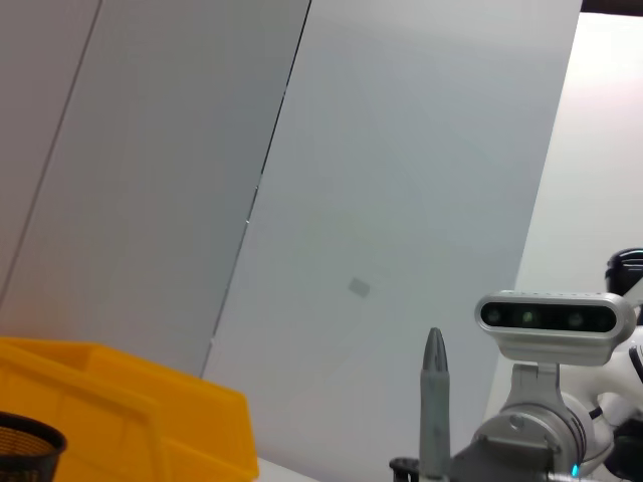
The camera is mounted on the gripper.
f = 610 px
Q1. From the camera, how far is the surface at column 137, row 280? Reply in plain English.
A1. Looking through the camera, the surface at column 137, row 280 is about 71.2 centimeters away.

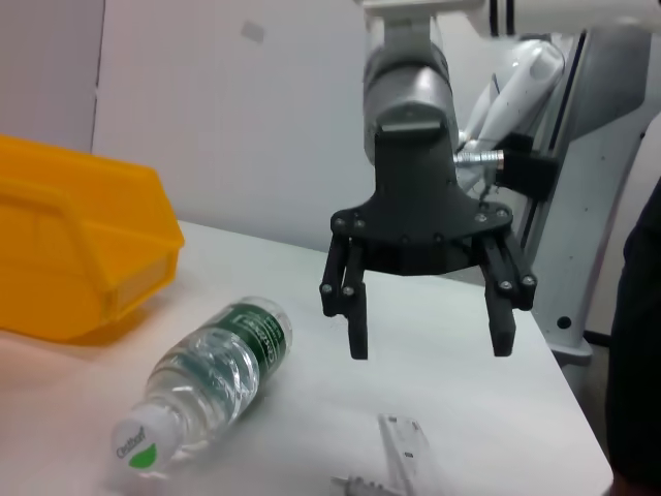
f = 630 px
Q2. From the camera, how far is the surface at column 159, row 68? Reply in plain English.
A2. Looking through the camera, the surface at column 159, row 68 is about 82.3 centimeters away.

